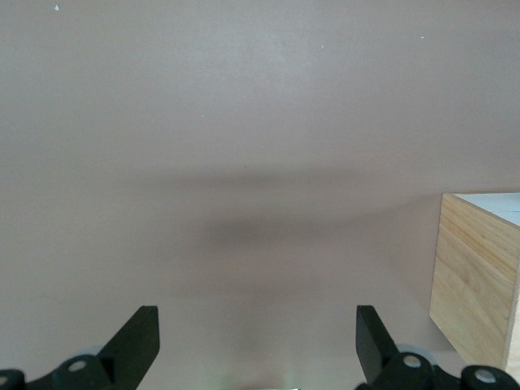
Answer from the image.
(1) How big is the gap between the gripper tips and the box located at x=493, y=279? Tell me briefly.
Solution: Around 446 mm to the box.
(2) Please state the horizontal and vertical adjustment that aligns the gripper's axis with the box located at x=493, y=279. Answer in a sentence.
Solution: Shift 314 mm to the right and 97 mm down.
